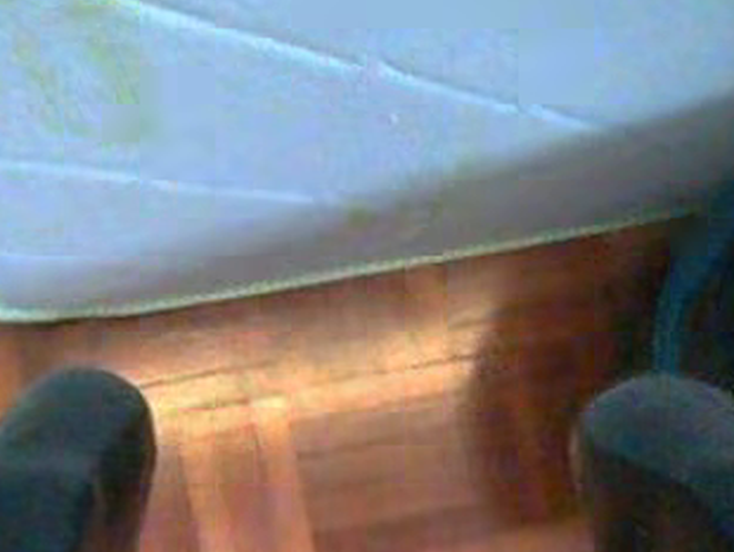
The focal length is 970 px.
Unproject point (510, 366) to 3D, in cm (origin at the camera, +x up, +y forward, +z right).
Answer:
(-6.4, 67.7, 9.9)

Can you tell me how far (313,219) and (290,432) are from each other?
0.203m

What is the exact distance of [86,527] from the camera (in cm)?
7.0

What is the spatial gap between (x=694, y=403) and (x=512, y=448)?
58.9 centimetres

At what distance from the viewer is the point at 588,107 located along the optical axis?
41.5 centimetres

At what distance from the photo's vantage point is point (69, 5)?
239 mm

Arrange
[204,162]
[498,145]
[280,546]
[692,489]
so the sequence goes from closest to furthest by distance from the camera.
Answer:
[692,489] → [204,162] → [498,145] → [280,546]

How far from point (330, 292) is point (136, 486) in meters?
0.575

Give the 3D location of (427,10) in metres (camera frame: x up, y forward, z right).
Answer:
(0.077, 0.292, 0.017)

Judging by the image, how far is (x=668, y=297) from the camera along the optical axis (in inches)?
20.32

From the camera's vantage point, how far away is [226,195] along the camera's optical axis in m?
0.426

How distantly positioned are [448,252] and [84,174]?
360 mm

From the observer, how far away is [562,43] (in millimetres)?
344

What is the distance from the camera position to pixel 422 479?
25.87 inches

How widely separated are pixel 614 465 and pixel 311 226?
1.397 ft

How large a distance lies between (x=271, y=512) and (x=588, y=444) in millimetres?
567

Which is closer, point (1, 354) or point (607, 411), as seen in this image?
point (607, 411)

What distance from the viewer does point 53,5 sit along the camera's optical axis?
0.238 m

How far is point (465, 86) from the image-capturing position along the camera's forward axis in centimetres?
36.2

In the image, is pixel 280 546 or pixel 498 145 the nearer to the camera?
pixel 498 145

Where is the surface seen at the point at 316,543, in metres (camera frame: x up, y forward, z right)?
(-0.184, 0.643, -0.036)

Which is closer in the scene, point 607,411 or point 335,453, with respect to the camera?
point 607,411

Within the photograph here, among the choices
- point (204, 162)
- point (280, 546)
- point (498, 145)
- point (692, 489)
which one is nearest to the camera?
point (692, 489)
